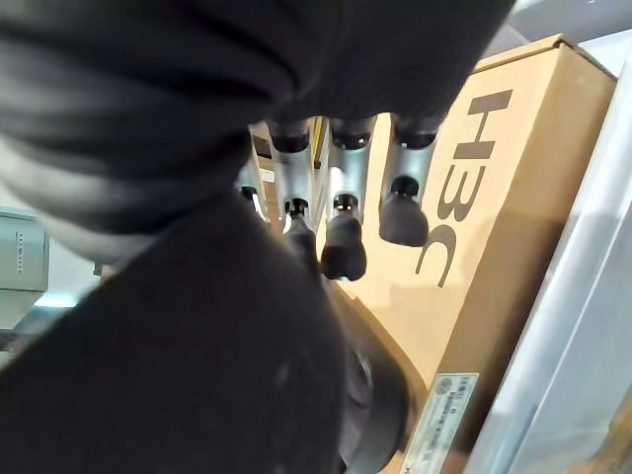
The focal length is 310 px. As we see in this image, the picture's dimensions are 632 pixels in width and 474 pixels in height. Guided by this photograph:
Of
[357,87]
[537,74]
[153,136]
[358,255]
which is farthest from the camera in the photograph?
[537,74]

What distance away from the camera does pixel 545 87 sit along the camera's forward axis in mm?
207

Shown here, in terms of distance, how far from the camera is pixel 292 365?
6.1 cm

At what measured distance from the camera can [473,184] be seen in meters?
0.242

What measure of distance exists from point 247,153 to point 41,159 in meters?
0.035

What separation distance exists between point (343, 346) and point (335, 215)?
0.078m

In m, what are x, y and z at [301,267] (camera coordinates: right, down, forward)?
(0.000, 0.003, 0.077)

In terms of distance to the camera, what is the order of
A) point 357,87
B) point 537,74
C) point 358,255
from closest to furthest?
point 357,87 → point 358,255 → point 537,74

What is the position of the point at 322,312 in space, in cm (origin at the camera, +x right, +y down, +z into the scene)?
(0.5, 1.3, 7.0)

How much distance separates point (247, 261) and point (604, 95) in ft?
0.958

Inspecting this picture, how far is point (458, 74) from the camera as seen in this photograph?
0.261 ft

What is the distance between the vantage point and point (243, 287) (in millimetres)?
60

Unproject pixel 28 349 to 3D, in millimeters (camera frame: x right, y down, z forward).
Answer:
(-41, 14, 47)

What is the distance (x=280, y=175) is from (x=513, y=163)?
178 mm

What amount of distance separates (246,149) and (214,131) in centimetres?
1.0

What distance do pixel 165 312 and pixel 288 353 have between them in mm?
24

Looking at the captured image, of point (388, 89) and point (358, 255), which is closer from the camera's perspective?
point (388, 89)

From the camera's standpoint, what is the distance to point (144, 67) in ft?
0.148

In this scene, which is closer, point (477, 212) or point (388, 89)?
point (388, 89)

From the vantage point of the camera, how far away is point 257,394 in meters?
0.056

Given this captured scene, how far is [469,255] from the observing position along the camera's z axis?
0.236 metres

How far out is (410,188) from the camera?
0.433ft

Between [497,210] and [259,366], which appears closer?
[259,366]
